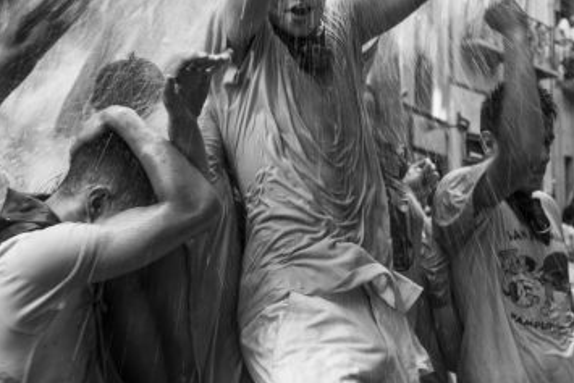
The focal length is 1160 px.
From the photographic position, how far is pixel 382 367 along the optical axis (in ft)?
8.21

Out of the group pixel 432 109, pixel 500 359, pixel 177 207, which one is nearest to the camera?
pixel 177 207

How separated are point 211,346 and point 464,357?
105 centimetres

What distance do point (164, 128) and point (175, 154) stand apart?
37 cm

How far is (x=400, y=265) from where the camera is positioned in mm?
3204

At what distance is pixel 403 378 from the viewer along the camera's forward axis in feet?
8.49

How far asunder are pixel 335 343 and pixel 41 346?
2.05 feet

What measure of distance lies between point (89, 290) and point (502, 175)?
4.64 ft

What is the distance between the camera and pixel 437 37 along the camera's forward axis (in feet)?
12.6

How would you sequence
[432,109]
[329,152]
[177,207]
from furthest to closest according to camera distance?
1. [432,109]
2. [329,152]
3. [177,207]

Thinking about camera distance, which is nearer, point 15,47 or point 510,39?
point 15,47

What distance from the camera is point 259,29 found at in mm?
2546

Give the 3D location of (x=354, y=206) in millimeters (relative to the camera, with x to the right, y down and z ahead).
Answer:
(151, 33, 2607)

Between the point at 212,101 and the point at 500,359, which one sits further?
the point at 500,359

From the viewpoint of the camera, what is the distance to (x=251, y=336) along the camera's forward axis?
246cm

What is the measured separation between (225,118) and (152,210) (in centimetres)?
46

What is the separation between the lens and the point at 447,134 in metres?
4.52

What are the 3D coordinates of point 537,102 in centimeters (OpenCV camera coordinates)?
(68, -24, 318)

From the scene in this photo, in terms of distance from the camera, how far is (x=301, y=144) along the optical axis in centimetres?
256

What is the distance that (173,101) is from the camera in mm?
2260

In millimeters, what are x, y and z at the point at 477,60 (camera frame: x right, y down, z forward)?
(620, -426, 3811)

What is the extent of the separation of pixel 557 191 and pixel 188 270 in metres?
17.2

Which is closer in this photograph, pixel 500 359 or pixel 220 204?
pixel 220 204
